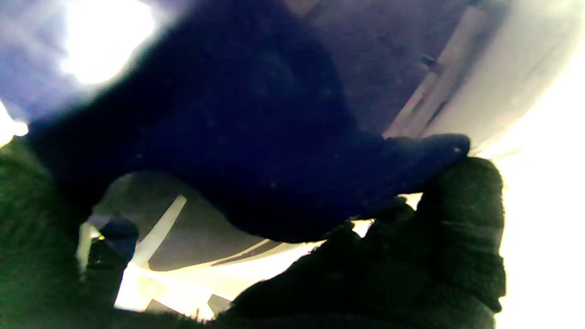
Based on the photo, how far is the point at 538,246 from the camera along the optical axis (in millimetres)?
143

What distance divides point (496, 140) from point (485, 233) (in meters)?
0.054

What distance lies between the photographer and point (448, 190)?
95 millimetres

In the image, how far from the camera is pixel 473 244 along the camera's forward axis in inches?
3.30

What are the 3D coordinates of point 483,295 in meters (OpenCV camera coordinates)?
(0.060, 0.040, 0.077)

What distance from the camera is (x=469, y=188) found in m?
0.093

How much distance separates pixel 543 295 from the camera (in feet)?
0.563

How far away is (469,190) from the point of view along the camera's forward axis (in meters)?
0.093

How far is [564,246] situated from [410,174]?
113 mm

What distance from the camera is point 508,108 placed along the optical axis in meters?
0.105

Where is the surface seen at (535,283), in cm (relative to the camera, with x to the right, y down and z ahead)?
(16.5, 7.9, 16.5)

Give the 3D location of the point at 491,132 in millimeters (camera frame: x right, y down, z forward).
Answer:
(91, -15, 113)

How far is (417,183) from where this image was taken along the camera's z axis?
4.21 inches

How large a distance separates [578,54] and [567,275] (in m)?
0.143

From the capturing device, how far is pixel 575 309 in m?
0.171
